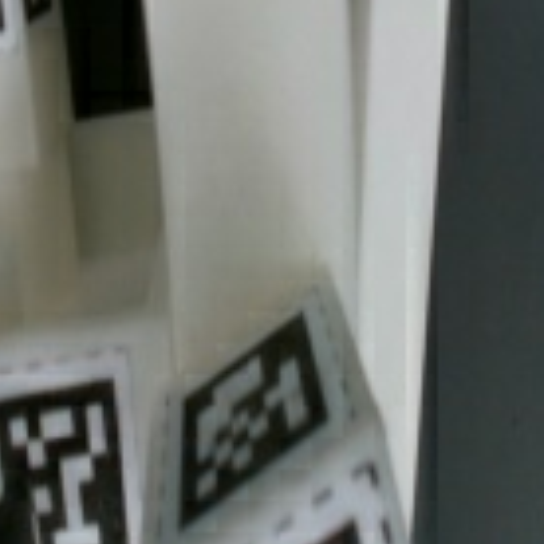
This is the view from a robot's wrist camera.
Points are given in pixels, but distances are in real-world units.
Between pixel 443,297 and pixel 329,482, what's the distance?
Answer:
6.1 inches.
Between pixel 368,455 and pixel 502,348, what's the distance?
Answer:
6.5 inches.
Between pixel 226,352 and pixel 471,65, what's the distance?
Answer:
5.3 inches.
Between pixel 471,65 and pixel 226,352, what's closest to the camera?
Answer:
Pixel 226,352.
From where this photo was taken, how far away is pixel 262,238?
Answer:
3.6 inches.
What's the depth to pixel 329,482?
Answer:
2.6 inches.
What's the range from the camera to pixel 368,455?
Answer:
2.6 inches.
